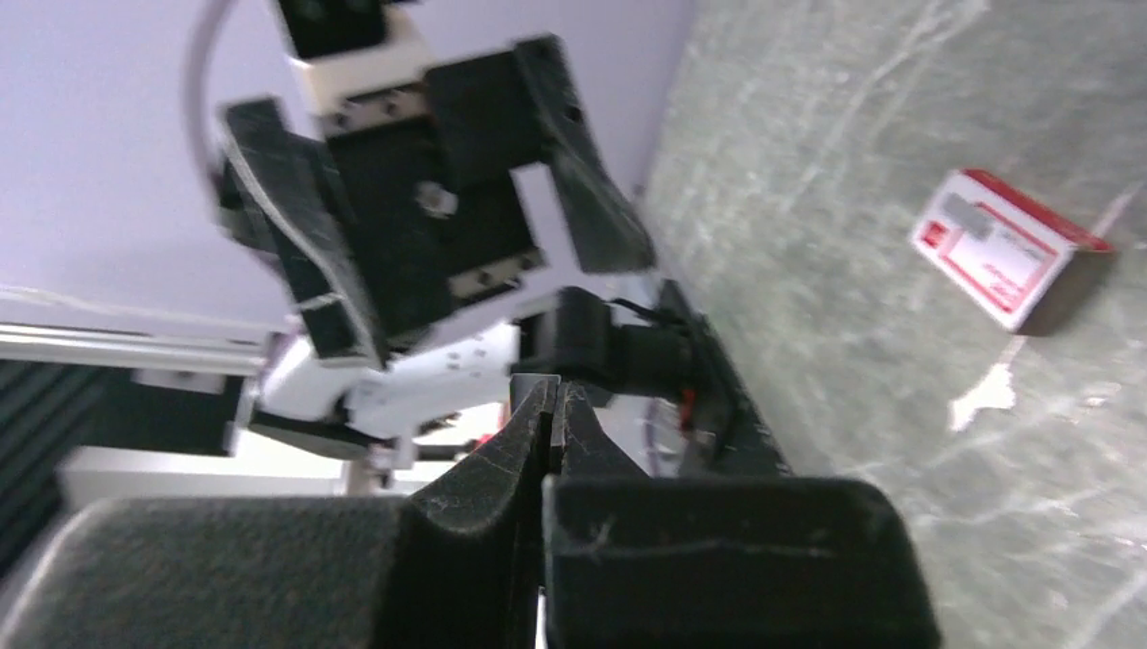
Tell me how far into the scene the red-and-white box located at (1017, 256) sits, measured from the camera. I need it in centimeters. about 21.5 cm
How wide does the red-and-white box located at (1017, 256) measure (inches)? about 1.7 in
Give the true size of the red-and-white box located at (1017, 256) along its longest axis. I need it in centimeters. about 7.1 cm
